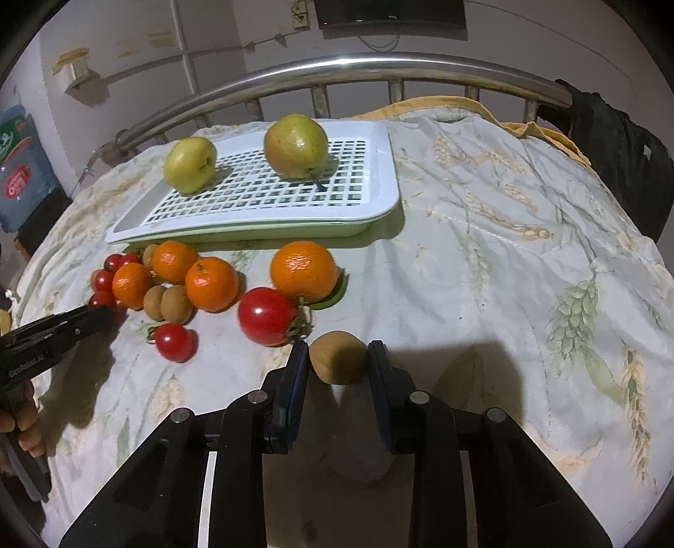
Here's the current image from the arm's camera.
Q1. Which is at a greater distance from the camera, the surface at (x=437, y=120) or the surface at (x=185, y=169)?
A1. The surface at (x=437, y=120) is the more distant one.

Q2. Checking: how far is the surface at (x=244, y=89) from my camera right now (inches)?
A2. It's roughly 14.8 inches from the lens.

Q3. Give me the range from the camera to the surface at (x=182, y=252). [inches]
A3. It's 6.6 inches away.

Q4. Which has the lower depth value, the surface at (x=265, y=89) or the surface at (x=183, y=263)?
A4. Pretty sure it's the surface at (x=183, y=263).

